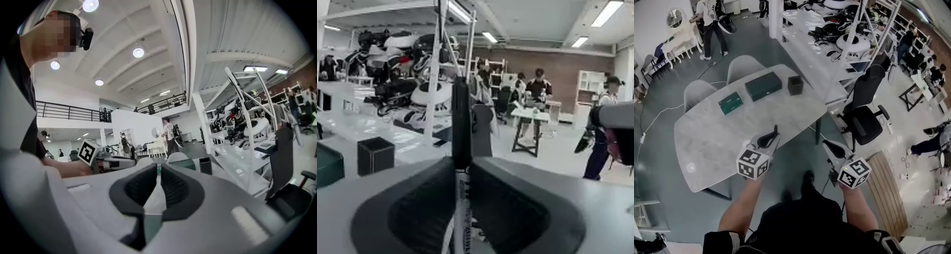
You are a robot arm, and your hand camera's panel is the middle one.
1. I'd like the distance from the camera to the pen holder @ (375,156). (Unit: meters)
I'd estimate 0.533 m.
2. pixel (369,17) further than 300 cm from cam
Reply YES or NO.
NO
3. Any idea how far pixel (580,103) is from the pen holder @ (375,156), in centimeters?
The distance is about 582.9 cm.
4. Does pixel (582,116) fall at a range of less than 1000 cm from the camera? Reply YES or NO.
YES
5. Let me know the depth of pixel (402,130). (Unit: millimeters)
Looks like 2092 mm.
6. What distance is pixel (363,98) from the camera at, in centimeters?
150.0 cm from the camera.
